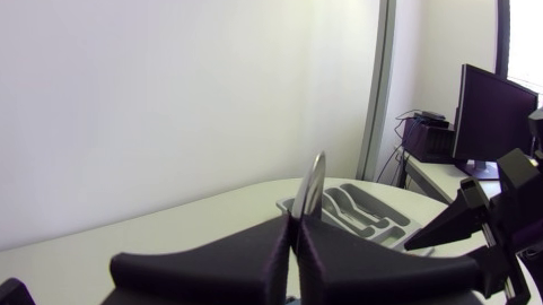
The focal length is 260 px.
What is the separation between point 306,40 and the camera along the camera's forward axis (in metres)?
0.88

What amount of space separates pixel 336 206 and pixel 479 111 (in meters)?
0.89

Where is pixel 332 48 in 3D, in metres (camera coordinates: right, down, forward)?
(0.246, -0.434, 0.976)

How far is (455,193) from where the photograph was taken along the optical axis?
0.85 meters

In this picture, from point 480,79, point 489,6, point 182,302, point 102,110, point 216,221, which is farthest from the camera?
point 489,6

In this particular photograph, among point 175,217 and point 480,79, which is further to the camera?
point 480,79

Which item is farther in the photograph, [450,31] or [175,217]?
[450,31]

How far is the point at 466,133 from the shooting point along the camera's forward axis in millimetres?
940

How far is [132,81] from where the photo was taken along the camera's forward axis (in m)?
0.55

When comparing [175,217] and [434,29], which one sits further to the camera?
[434,29]

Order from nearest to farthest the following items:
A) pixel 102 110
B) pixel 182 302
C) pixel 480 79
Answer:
pixel 182 302, pixel 102 110, pixel 480 79

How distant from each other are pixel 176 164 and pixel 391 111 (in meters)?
1.31

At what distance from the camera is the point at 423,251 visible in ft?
1.62

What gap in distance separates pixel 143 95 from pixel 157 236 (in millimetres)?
352

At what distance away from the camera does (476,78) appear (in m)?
0.86

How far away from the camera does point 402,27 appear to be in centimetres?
140.1

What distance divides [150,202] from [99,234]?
0.18 m

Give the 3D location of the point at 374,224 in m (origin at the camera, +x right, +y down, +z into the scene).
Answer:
(0.277, 0.197, 0.637)

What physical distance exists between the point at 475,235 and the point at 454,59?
1.63m

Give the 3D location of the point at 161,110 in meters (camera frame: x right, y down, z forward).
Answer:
(-0.291, -0.111, 0.629)

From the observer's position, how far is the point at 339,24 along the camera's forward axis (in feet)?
3.15

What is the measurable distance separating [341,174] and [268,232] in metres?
1.25

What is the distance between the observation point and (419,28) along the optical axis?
5.206 ft
